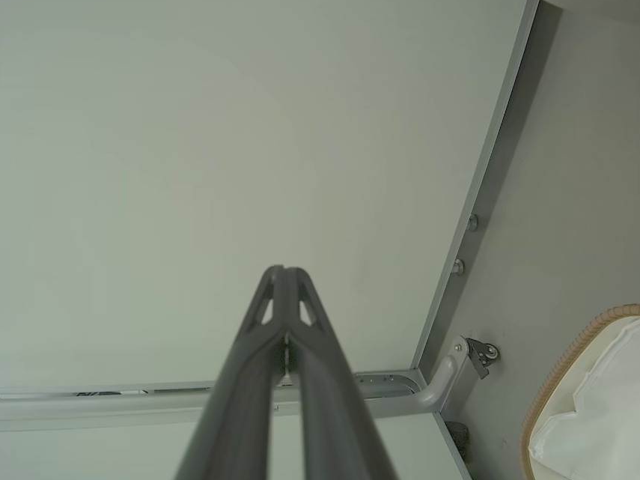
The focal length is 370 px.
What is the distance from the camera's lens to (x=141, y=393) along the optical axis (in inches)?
31.07

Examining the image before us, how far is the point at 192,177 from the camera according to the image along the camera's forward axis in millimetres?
601

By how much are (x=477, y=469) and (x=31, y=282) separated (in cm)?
99.5

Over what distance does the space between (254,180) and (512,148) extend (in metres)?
0.479

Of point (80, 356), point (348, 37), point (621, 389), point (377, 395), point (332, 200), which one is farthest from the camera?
point (377, 395)

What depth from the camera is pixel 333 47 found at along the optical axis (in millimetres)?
545

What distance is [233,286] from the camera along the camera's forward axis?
0.727 metres

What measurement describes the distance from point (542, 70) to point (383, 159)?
11.64 inches

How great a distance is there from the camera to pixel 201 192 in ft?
2.025

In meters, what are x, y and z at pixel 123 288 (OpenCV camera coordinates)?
(-0.383, 0.096, 0.676)

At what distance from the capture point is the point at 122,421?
0.705 metres

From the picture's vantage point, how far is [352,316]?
2.709 feet

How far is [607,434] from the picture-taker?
431mm

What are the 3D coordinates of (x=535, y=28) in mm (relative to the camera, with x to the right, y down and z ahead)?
(363, -357, 659)

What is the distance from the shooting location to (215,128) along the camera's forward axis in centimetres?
57.0

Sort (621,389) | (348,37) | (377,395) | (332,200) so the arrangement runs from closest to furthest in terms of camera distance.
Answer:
(621,389)
(348,37)
(332,200)
(377,395)

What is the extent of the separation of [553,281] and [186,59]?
26.13 inches

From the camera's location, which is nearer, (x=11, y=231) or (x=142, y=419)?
(x=11, y=231)

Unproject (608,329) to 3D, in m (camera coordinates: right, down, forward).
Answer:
(0.281, 0.087, 0.384)

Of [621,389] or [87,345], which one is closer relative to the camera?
[621,389]

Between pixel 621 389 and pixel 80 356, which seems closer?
pixel 621 389

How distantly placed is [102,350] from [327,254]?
537 mm

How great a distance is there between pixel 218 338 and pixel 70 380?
0.370 meters
